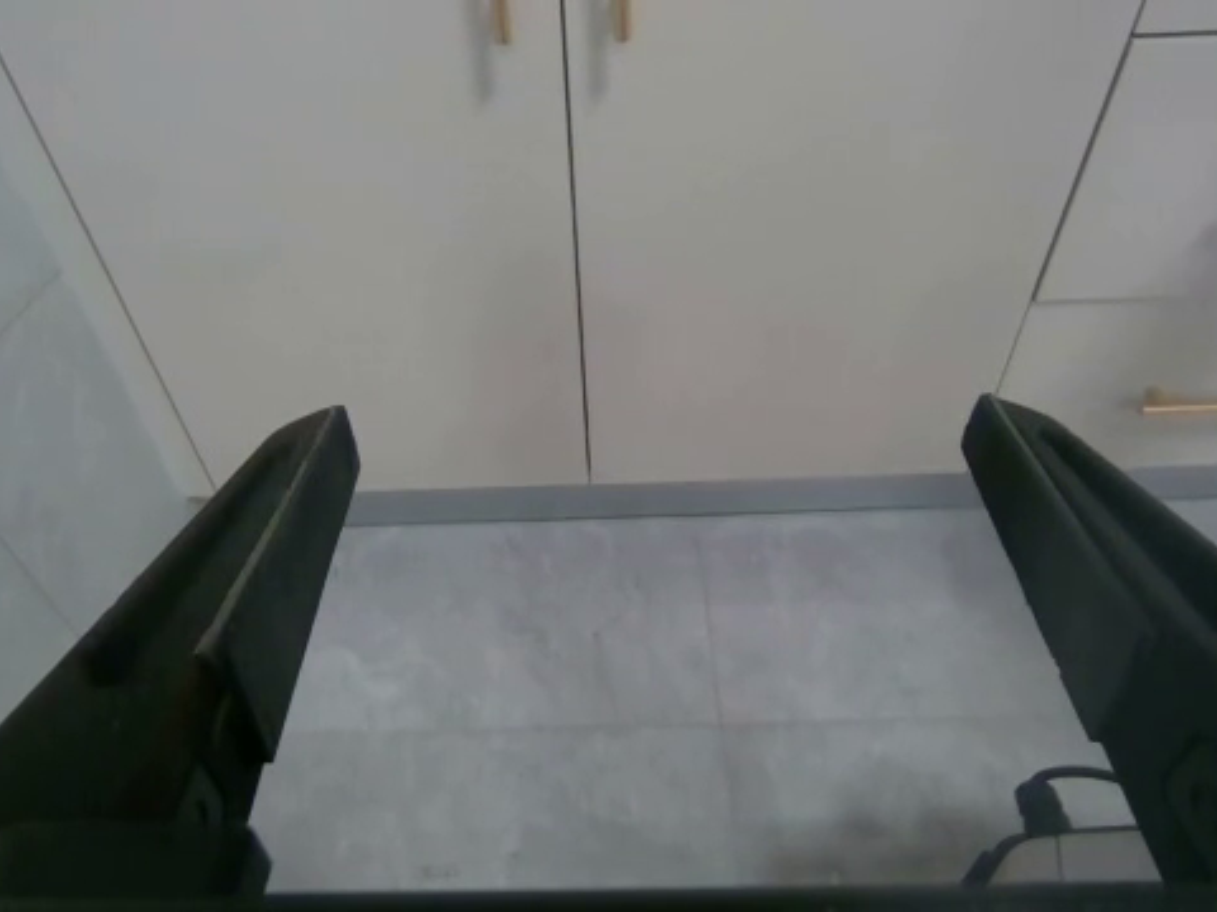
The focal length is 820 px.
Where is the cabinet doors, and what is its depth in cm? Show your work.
Position in the image: (584, 229)
Opposite edges: (579, 240), (1053, 240)
Size in pixels = 1053 − 579 = 474 px
Actual size ≈ 42.6 cm
Distance = focal length × actual size ÷ size in pixels = 820 × 42.6 ÷ 474 = 73.7 cm
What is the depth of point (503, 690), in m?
0.88
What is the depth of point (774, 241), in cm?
72.6
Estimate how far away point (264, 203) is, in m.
0.69
